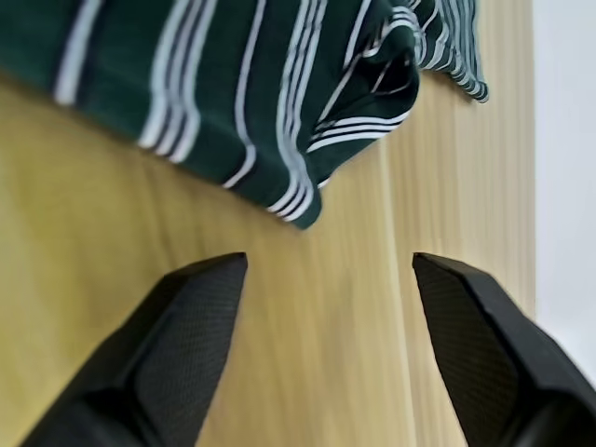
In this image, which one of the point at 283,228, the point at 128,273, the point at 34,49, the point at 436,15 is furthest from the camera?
the point at 436,15

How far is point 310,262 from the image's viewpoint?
0.13m

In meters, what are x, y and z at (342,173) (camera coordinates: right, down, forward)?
(0.019, -0.035, 0.147)

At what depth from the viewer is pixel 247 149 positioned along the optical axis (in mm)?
96

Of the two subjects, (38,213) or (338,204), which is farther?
(338,204)

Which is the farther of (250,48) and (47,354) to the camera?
(250,48)

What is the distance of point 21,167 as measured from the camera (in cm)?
6.5

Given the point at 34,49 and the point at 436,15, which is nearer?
the point at 34,49

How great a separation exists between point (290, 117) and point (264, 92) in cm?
1.4

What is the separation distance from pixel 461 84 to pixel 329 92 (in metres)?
0.20

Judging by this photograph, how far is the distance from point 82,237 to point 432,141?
23.4 cm

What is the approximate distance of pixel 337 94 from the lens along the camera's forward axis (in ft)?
0.43

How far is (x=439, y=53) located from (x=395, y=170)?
9.8cm

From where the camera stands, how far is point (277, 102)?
0.352 feet

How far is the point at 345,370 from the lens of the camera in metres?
0.15

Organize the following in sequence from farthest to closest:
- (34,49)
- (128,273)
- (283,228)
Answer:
(283,228)
(128,273)
(34,49)

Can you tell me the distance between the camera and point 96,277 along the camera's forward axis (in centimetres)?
7.8

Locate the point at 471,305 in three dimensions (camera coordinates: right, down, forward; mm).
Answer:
(37, 15, 64)

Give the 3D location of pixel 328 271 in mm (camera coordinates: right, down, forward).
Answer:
(12, 16, 144)

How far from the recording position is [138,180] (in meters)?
0.08

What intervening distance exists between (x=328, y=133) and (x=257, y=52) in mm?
44

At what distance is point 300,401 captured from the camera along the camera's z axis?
132 millimetres

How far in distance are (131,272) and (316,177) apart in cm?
8.1
